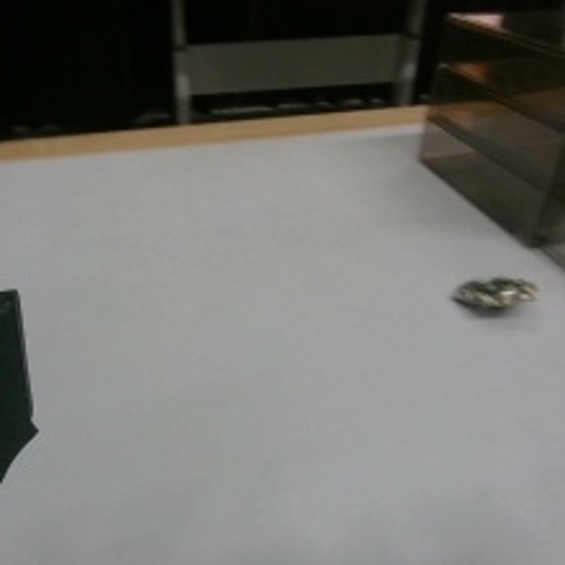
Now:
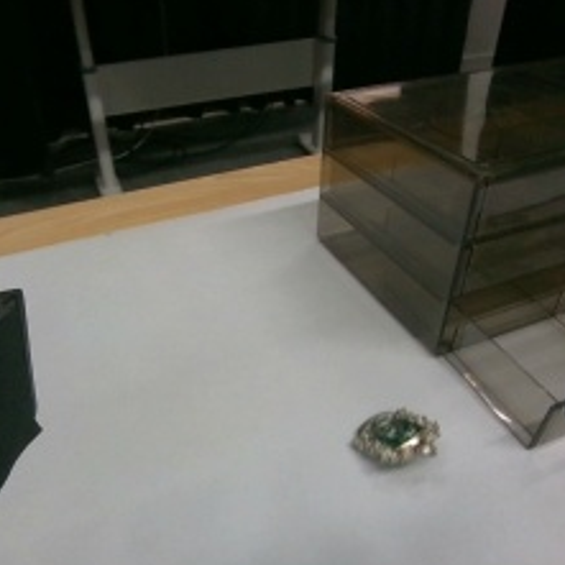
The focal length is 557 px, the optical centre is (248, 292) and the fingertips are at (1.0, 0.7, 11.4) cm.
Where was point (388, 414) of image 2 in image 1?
[487, 278]
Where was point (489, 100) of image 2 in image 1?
out of view
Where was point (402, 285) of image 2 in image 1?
[502, 189]
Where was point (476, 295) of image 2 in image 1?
out of view
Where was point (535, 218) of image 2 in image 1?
out of view
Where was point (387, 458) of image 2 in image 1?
[486, 302]
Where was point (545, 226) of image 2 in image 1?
out of view
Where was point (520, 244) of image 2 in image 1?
out of view
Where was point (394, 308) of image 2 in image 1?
[492, 211]
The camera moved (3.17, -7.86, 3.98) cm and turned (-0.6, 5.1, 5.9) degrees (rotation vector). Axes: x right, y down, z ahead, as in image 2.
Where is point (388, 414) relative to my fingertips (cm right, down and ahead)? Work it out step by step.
Same point in image 1: (487, 278)
Lens distortion: small
Without the rotation = (487, 278) rotated by (0.6, -5.1, -5.9) degrees = (428, 252)
Shift in y = 252 - 414 = -162 px
Pixels from centre = 252 - 292 = -40 px
Depth = (focal length · move down - pixels from centre · move ahead) / shift = (557 · (-7.86) - (-40) · 3.98) / (-162) = (-4378.02 - (-159.2)) / (-162) = -4218.82 / (-162) = 26.0 cm
Right of the camera = (x - centre x) · depth / focal length = (388 - 248) · 26.0 / 557 = 6.5 cm
Down from the camera = (y - centre y) · depth / focal length = (414 - 292) · 26.0 / 557 = 5.7 cm
From the fingertips = (right, down, depth) - fingertips = (6.5, 5.7, 26.0) - (1.0, 0.7, 11.4) = (5.5, 5.0, 14.6) cm
Between the fingers? no
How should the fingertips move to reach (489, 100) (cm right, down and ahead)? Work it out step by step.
Same point in image 1: out of view, so can't triangulate
Depth ≈ 31.5 cm
Right of the camera ≈ 13.8 cm
Down from the camera ≈ -10.9 cm
From the fingertips = (right, down, depth) - fingertips = (13.8, -10.9, 31.5) - (1.0, 0.7, 11.4) = (12.8, -11.6, 20.1) cm
Between the fingers? no
